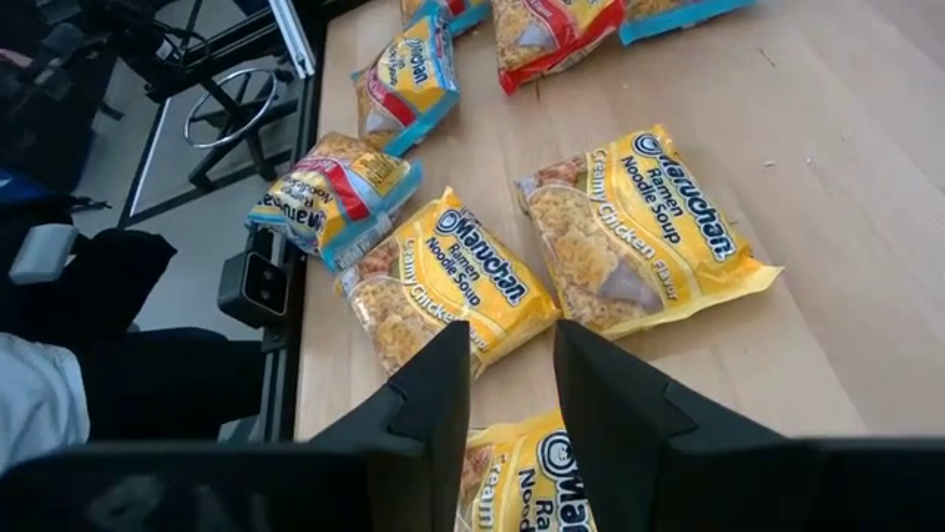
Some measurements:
Query: is the yellow creamy chicken packets at (x=641, y=235) more right than the gripper fingers
(Y/N)
Result: Y
Query: Still short of the yellow creamy chicken packets at (x=641, y=235) after the jaws advance 10 cm straight ahead? (Y/N)
Result: Y
